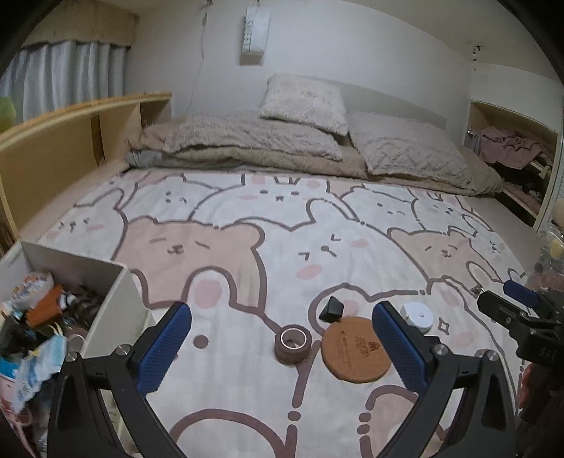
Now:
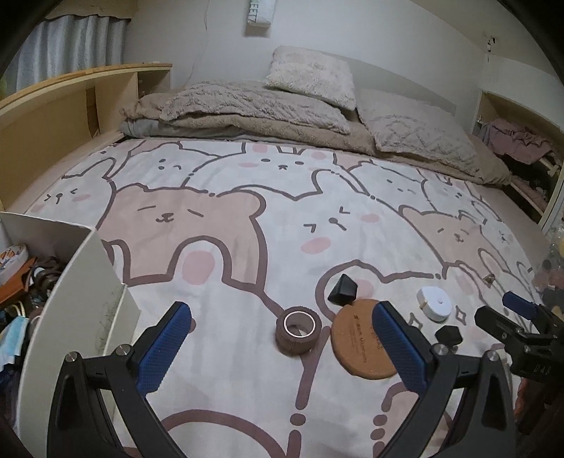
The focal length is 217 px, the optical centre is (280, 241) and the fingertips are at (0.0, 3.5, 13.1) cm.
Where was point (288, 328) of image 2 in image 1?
[284, 342]
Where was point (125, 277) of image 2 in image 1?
[145, 302]
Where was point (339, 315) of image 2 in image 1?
[328, 331]
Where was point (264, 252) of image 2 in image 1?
[264, 279]
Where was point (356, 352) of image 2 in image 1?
[342, 361]
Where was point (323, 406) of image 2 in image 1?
[315, 405]
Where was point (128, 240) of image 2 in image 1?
[144, 270]
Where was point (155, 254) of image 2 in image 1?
[169, 283]
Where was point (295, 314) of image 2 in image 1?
[290, 331]
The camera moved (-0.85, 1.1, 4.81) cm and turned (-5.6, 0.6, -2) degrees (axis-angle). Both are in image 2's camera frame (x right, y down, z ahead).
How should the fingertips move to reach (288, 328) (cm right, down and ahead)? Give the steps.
Same point in image 1: (284, 342)
Lens distortion: too large to triangulate
Depth: about 18.7 cm
Right of the camera: about 0.7 cm
Down from the camera: about 7.9 cm
Offset = (right, down, depth) - fingertips = (0.7, 7.9, 18.7) - (0.0, 3.5, 13.1) = (0.7, 4.4, 5.6) cm
Between the fingers? no
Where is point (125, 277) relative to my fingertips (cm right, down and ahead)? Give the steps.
Same point in image 1: (145, 302)
Lens distortion: too large to triangulate
Depth: about 22.2 cm
Right of the camera: about -19.6 cm
Down from the camera: about 4.5 cm
Offset = (right, down, depth) - fingertips = (-19.6, 4.5, 22.2) - (0.0, 3.5, 13.1) = (-19.6, 1.0, 9.1) cm
Between the fingers? no
